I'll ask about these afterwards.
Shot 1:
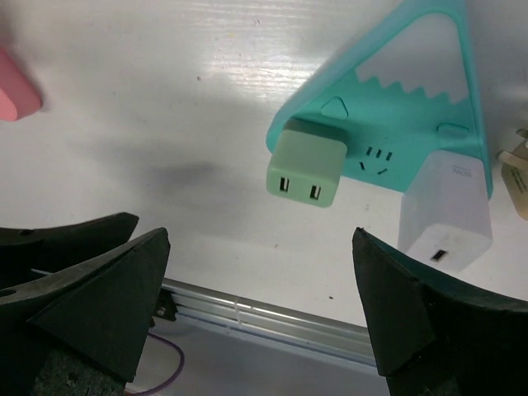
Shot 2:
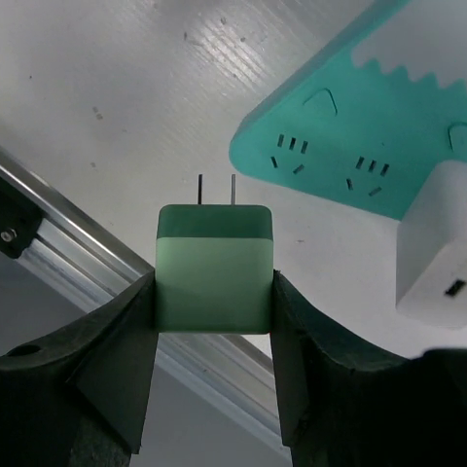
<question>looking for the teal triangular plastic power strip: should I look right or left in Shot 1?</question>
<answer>right</answer>
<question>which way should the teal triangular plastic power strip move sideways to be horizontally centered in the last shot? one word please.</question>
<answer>left</answer>
